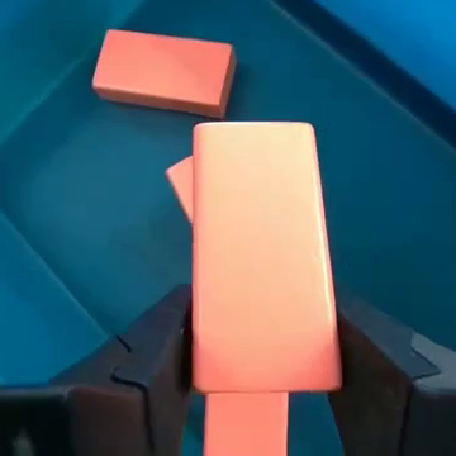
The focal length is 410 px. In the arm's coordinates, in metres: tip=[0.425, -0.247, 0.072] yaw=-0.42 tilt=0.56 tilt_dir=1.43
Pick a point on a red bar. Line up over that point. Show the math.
Red bar: at (260, 255)
Where the gripper would land: (257, 298)
Offset right in the image ≈ 0.003 m
Offset up in the image ≈ 0.009 m
Image right, in the arm's axes = (cos(yaw), sin(yaw)) = (cos(-0.42), sin(-0.42)) = (0.913, -0.408)
Image up, in the arm's axes = (-sin(yaw), cos(yaw)) = (0.408, 0.913)
Move = offset right * image right + offset up * image up = 0.003 * (0.913, -0.408) + 0.009 * (0.408, 0.913) = (0.006, 0.007) m
Goal = tip + move = (0.425, -0.247) + (0.006, 0.007) = (0.431, -0.240) m
Distance to move = sqrt(0.006^2 + 0.007^2) = 0.009 m
Lined up before moving (within 0.02 m)? 0.009 < 0.02, so yes
